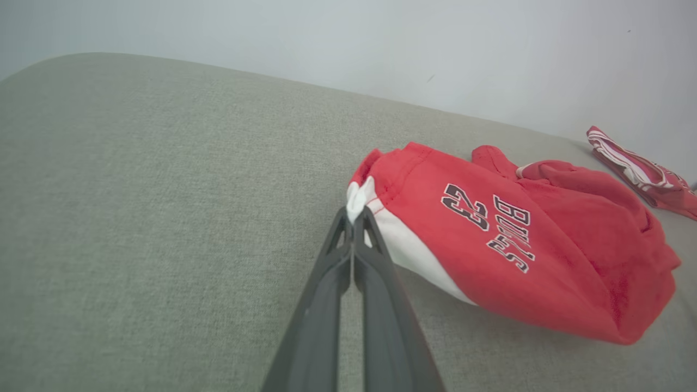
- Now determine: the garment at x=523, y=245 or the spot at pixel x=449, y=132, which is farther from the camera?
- The spot at pixel x=449, y=132, I'd say.
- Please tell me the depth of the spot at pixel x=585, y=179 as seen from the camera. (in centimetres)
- 23.5 cm, roughly.
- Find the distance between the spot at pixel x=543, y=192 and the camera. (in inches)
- That's 9.0 in.
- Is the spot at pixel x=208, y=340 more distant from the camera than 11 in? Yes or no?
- No
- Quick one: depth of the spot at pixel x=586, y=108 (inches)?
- 24.9 in from the camera.
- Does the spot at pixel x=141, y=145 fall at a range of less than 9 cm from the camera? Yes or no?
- No
